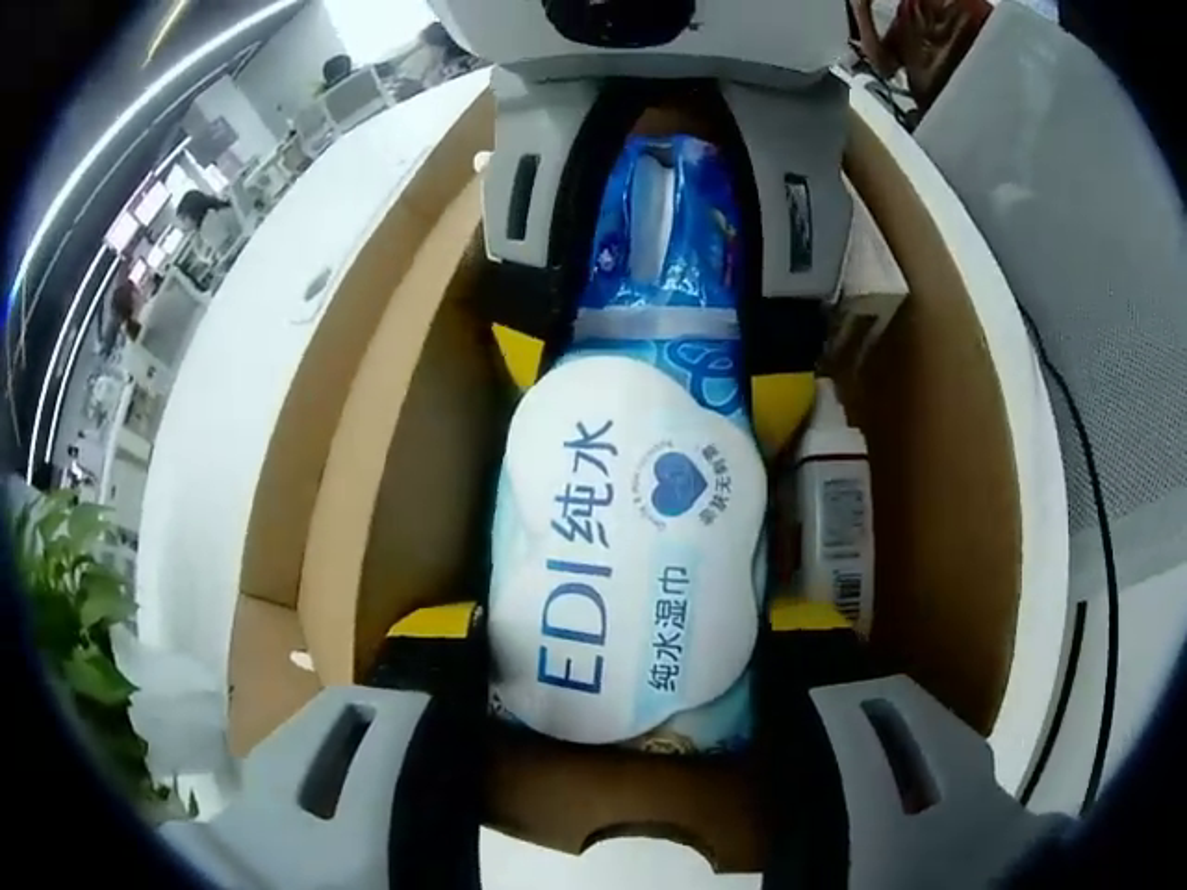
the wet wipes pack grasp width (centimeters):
7
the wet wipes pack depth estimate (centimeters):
9
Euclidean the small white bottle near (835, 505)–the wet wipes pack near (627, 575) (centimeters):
8
